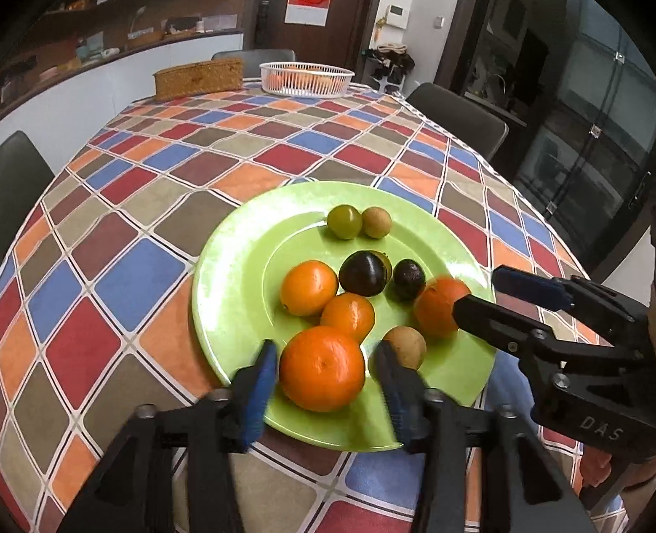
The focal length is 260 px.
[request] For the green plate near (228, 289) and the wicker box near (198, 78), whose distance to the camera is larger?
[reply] The wicker box.
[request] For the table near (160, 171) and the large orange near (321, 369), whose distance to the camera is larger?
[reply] The table.
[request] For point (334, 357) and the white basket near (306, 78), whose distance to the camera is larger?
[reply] The white basket near (306, 78).
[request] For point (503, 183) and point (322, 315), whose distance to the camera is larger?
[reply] Point (503, 183).
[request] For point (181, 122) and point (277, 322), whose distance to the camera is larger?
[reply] Point (181, 122).
